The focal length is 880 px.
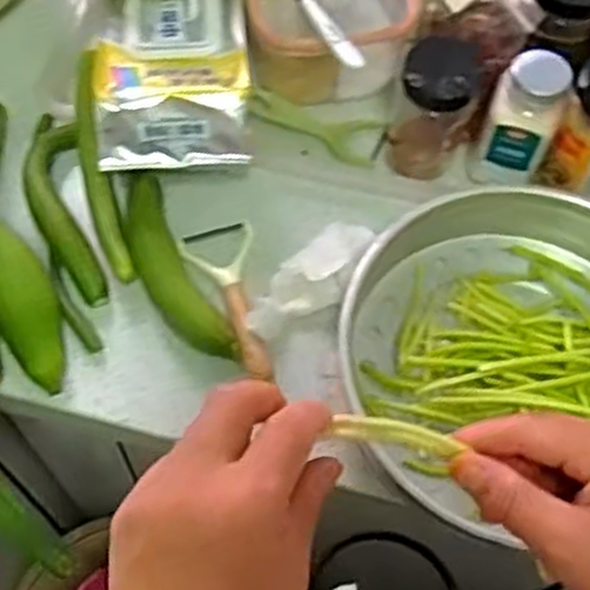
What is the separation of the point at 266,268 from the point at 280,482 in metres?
0.38

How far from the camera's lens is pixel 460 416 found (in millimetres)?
622

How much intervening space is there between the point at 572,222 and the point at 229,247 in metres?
0.26

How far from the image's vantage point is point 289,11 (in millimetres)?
728

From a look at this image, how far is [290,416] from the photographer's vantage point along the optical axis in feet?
1.12

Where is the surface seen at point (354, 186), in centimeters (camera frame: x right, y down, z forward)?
(4.8, -8.9, 71.7)

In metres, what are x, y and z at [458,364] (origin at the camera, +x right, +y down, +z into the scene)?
(0.115, 0.049, 0.633)

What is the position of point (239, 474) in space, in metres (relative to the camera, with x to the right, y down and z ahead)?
(-0.020, 0.063, 0.312)

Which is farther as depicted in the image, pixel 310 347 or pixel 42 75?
pixel 42 75

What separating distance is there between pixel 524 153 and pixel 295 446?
1.363 ft

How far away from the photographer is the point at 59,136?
692mm

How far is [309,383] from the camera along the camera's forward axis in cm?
63.5

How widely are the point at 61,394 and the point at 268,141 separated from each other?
10.65 inches

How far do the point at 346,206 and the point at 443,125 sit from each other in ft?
0.32

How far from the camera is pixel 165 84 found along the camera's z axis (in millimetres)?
629

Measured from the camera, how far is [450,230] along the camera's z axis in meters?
0.69

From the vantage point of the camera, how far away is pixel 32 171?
68.0 cm

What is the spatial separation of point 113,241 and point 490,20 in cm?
33.3

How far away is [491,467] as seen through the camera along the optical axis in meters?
0.38

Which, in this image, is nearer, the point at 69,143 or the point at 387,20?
the point at 69,143

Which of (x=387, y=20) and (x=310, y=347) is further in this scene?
(x=387, y=20)
